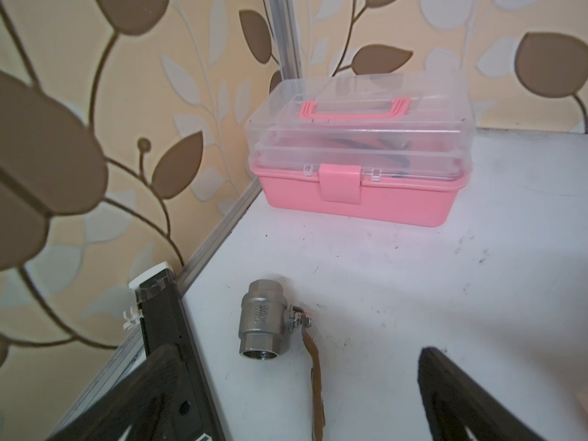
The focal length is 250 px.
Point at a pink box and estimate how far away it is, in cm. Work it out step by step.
Position in the image: (365, 152)
Opposite edges: (248, 138), (469, 151)
Apparent size = sqrt((469 - 248)^2 + (151 - 138)^2) = 221 px
Physical size ≈ 24.5 cm
Depth = focal length * physical size / apparent size = 250 * 24.5 / 221 = 27.7 cm
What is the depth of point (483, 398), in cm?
6.8
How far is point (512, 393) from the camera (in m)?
0.19
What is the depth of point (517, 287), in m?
0.24
